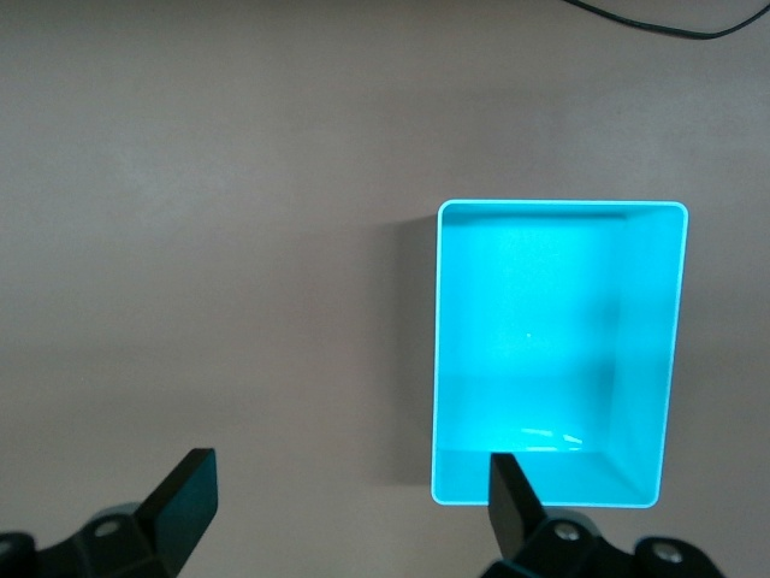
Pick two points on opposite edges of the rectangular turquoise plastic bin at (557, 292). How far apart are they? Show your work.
Physical size ≈ 25.1 cm
Edges: (436, 350), (673, 355)
Size in the image = √((673 − 436)² + (355 − 350)²) = 237 px
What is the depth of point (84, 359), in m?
0.585
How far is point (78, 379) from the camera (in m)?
0.590
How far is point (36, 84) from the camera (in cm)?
53.7
